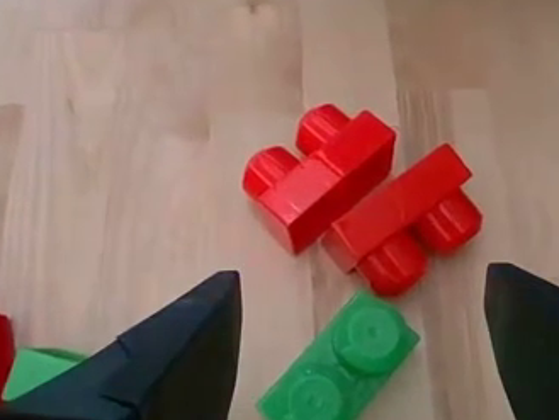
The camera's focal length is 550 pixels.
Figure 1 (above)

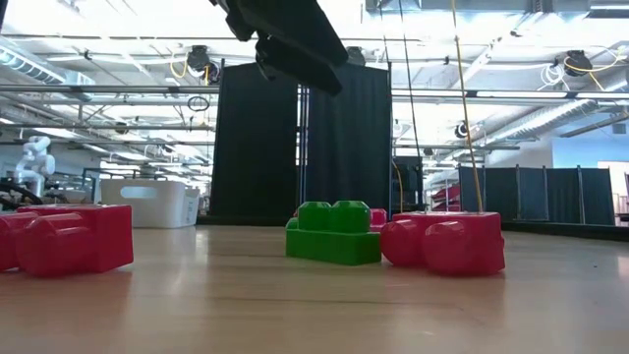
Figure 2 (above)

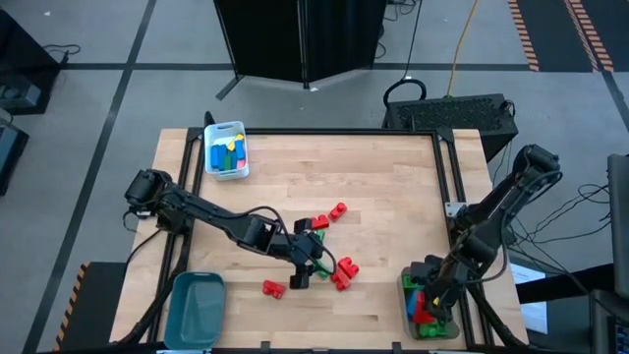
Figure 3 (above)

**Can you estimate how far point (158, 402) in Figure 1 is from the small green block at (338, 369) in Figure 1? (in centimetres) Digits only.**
14

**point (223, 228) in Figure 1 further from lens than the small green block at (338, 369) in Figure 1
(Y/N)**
Y

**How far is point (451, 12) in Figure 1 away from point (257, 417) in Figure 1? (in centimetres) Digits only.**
23

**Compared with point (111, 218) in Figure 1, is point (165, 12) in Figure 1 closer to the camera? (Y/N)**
N

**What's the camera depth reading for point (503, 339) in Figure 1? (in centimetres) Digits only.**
10

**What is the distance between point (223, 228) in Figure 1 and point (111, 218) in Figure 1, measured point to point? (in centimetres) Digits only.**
5

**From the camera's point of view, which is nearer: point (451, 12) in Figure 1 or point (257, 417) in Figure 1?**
point (257, 417) in Figure 1

